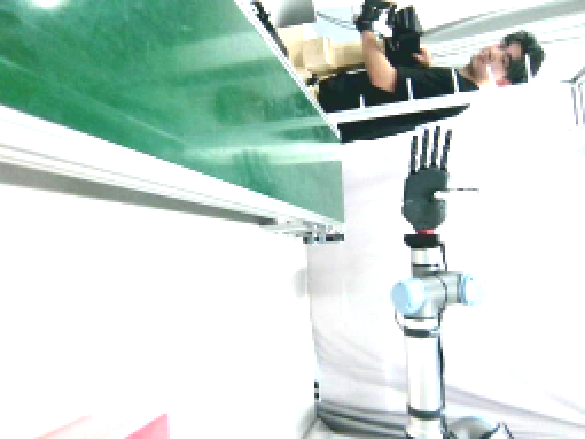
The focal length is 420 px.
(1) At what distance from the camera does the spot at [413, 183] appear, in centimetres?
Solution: 110.6
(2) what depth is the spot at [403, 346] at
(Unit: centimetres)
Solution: 143.4
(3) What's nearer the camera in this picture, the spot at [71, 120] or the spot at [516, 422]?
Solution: spot at [71, 120]
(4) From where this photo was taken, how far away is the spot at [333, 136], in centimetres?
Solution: 115.8
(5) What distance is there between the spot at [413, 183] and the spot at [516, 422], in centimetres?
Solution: 85.6
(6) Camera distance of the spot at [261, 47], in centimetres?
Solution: 64.2
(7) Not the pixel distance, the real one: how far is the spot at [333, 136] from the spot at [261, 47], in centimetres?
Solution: 54.0
